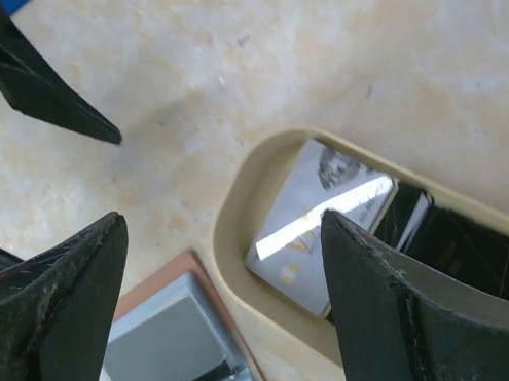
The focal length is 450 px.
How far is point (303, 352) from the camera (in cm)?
26.1
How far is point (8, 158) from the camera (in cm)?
38.7
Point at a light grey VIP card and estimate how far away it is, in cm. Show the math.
Location: (330, 182)
Edges: (281, 290), (354, 158)
Size in pixels = √((354 - 281)² + (290 - 158)²) = 151 px
Real size ≈ 8.6 cm
Depth = focal length × real size / size in pixels = 450 × 8.6 / 151 = 25.6 cm
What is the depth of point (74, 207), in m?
0.350
